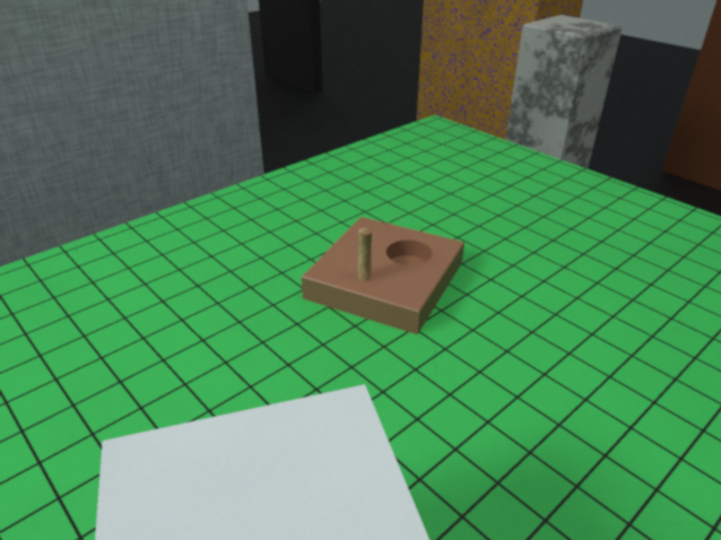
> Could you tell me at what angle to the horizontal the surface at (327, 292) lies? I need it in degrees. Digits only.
90
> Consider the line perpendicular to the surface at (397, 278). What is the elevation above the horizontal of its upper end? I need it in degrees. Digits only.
90
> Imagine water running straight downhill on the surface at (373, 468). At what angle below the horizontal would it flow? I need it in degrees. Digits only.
0
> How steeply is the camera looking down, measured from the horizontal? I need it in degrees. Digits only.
35
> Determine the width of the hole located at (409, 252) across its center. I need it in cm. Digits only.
2.2
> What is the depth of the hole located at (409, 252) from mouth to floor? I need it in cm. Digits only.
0.9
